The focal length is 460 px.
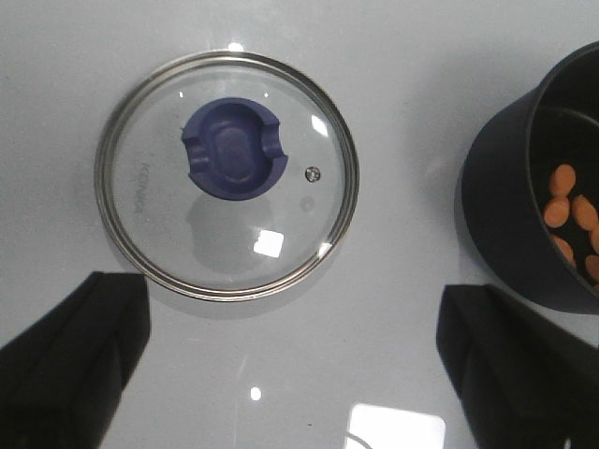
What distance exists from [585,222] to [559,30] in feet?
0.53

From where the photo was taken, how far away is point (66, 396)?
6.9 cm

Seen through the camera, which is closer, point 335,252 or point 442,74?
point 335,252

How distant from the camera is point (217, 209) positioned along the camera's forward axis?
309mm

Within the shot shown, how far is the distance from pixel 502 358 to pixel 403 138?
0.892 ft

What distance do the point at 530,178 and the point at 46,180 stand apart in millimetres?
289

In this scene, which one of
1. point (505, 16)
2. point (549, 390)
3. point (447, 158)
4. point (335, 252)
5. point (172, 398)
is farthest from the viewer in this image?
point (505, 16)

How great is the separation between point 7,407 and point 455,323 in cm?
8.1

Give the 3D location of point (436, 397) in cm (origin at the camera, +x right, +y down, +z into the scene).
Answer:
(9.0, 12.8, 30.7)

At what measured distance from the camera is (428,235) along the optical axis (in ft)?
1.08

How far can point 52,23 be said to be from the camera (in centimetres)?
31.7

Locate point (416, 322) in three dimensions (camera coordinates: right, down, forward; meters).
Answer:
(0.079, 0.081, 0.314)

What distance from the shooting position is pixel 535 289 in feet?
0.96

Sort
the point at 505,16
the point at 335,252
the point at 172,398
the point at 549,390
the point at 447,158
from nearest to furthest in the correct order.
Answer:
1. the point at 549,390
2. the point at 172,398
3. the point at 335,252
4. the point at 447,158
5. the point at 505,16

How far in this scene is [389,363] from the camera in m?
0.31

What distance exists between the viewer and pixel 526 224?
0.26 metres

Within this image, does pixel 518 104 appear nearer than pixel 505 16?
Yes

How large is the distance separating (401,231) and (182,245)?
0.15m

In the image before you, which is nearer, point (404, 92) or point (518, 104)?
point (518, 104)

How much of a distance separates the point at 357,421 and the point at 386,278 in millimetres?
93

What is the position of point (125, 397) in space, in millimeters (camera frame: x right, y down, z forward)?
(-105, 116, 278)

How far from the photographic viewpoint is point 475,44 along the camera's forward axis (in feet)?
1.20

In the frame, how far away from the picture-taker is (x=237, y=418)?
0.28 m
